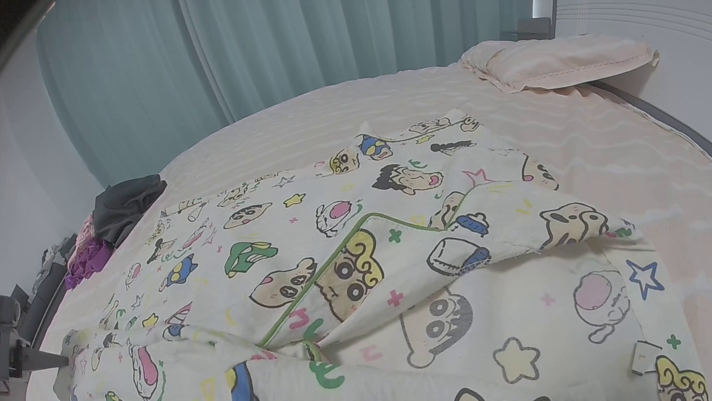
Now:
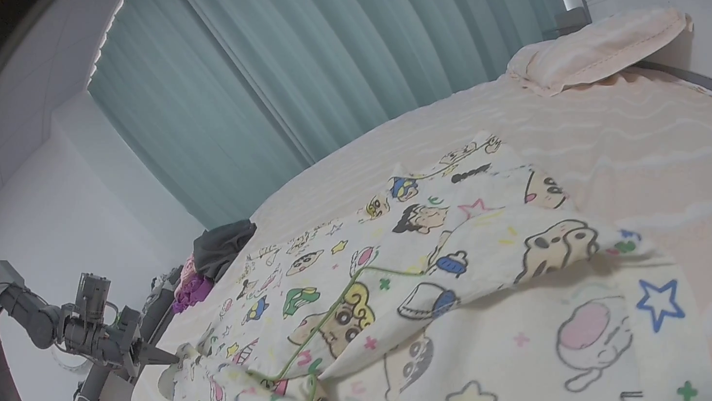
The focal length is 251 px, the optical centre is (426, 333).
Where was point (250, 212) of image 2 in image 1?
[158, 168]
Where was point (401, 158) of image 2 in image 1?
[357, 120]
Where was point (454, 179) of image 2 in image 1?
[433, 147]
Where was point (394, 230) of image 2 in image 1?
[374, 186]
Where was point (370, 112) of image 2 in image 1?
[308, 76]
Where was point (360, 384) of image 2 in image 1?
[373, 349]
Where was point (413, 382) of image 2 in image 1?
[455, 341]
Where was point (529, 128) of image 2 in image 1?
[498, 117]
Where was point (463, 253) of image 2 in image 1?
[482, 215]
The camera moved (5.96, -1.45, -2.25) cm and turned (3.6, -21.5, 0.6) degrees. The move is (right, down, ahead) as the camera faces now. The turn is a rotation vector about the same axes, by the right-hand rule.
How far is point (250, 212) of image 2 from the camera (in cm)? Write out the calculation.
In image 1: (158, 168)
Lens distortion: too large to triangulate
Depth by eye ≈ 172.6 cm
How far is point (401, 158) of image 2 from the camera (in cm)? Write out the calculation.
In image 1: (357, 120)
Lens distortion: too large to triangulate
Depth by eye ≈ 40.6 cm
